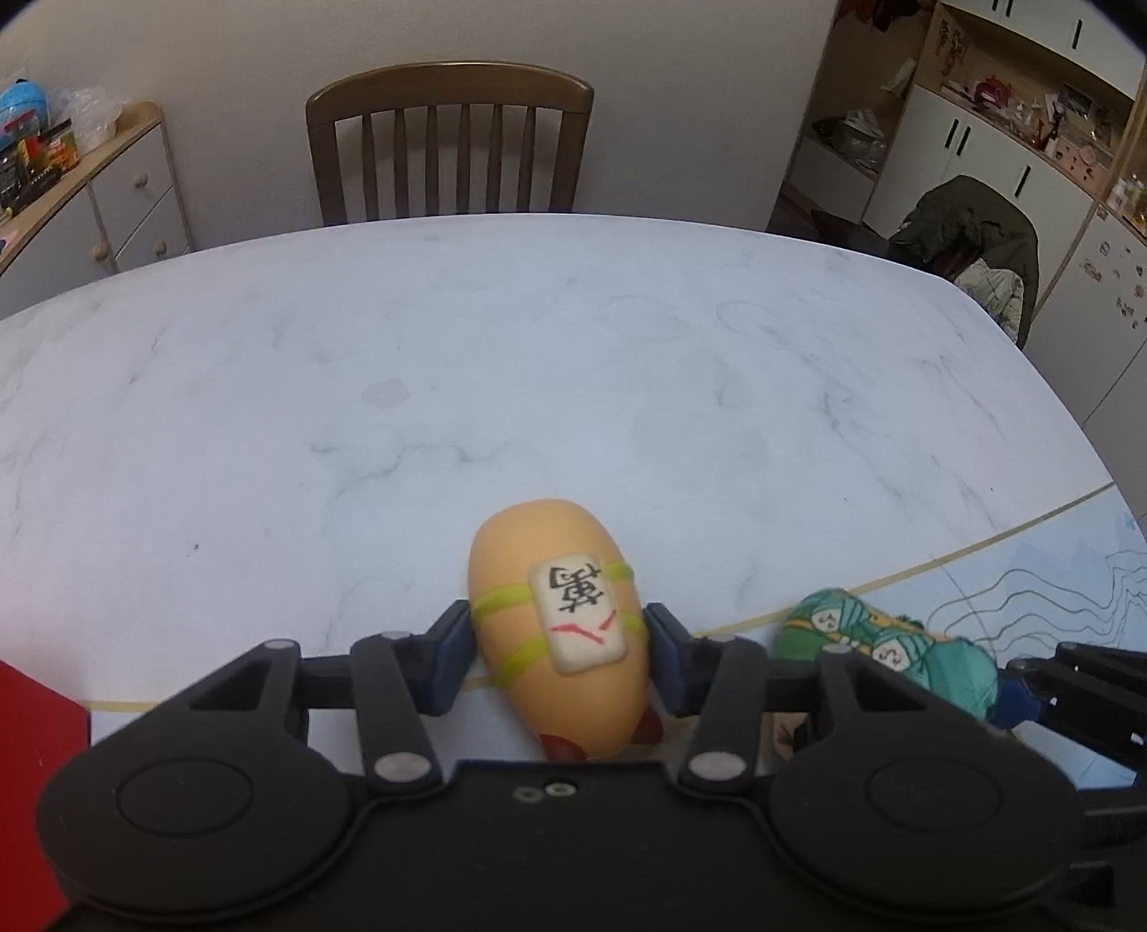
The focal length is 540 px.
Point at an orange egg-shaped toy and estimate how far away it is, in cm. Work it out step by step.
Location: (555, 609)
Edges: (480, 648), (640, 613)
Apparent size = sqrt((640 - 480)^2 + (648 - 613)^2) = 164 px
Real size: about 4.3 cm
Distance = focal length * real size / apparent size = 540 * 4.3 / 164 = 14.2 cm
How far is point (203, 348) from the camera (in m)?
0.232
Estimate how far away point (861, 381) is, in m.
0.277
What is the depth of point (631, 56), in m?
0.726
